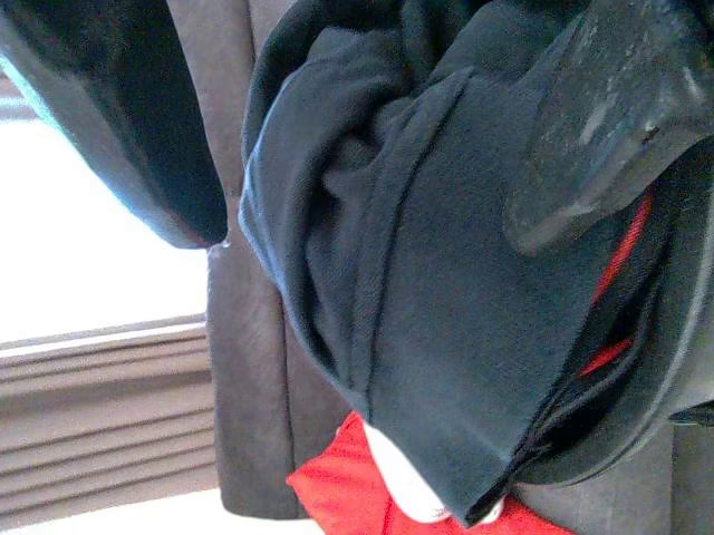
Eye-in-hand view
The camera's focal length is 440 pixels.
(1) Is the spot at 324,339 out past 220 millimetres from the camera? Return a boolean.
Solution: False
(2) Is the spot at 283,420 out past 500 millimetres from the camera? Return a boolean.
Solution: True
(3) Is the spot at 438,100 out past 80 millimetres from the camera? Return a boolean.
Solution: True
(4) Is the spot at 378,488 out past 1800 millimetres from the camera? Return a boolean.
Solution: False
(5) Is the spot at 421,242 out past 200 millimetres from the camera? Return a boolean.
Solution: False
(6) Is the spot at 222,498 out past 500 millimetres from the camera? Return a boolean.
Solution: True
